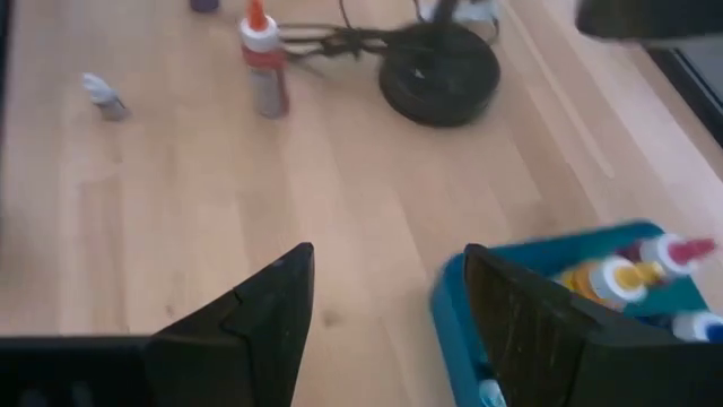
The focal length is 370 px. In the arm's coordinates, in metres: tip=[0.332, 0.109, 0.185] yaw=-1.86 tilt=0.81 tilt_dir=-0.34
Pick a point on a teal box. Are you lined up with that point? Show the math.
Teal box: at (540, 253)
Going straight down, the gripper lands at: (357, 337)
Gap right in the image ~ 0.138 m
Gap up in the image ~ 0.059 m
Image right, in the arm's axes = (cos(yaw), sin(yaw)) = (cos(-1.86), sin(-1.86)) = (-0.285, -0.958)
Image up, in the arm's axes = (-sin(yaw), cos(yaw)) = (0.958, -0.285)
Move = gap right * image right + gap up * image up = 0.138 * (-0.285, -0.958) + 0.059 * (0.958, -0.285) = (0.017, -0.149) m
Goal = tip + move = (0.332, 0.109) + (0.017, -0.149) = (0.349, -0.040) m
Distance to move = sqrt(0.017**2 + (-0.149)**2) = 0.150 m
Lined up (within 0.02 m)? 0.150 >= 0.02, so no
